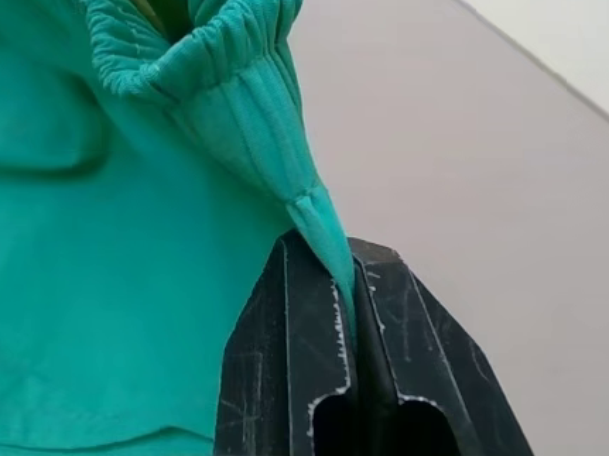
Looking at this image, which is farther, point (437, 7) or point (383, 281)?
point (437, 7)

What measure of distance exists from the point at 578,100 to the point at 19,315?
0.222 m

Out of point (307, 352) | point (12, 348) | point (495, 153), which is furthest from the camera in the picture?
point (495, 153)

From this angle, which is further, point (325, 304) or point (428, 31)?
point (428, 31)

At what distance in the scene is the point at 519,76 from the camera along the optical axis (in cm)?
23.5

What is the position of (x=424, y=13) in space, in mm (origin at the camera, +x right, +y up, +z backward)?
(54, 97, -251)

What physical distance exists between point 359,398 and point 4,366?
0.125 m

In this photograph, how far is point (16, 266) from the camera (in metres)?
0.159

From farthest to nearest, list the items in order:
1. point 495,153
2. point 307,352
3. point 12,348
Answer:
point 495,153 → point 12,348 → point 307,352

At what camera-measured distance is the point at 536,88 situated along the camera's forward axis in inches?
9.16

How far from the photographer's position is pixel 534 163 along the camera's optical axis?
0.210m

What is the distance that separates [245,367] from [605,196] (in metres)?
0.186

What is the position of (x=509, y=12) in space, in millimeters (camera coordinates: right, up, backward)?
(95, 101, -261)

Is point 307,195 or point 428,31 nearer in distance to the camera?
point 307,195

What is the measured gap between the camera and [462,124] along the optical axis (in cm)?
21.6

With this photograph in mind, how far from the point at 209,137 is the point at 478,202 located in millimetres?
141

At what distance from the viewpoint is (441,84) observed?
22.7cm

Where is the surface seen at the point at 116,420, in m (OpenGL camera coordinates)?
(-0.049, -0.050, -0.146)

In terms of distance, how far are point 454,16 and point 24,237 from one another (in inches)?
7.93

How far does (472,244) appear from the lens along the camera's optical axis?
0.610 feet

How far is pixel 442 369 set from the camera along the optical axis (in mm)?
62

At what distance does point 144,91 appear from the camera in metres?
0.073

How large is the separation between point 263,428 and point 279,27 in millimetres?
50
